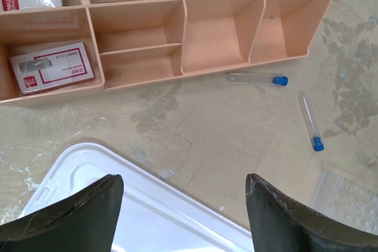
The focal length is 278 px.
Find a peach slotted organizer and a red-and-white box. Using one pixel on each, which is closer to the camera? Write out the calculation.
Peach slotted organizer: pixel (140, 34), depth ~ 30.2 cm
Red-and-white box: pixel (51, 66), depth ~ 27.0 cm
Comparison: 27.0 < 30.2
Answer: red-and-white box
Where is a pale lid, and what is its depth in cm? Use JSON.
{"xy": [178, 234], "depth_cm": 32.8}
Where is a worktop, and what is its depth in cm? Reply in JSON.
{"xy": [210, 131], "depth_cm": 34.5}
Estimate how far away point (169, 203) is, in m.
0.32
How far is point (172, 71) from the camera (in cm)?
31.6
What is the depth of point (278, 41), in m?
0.37
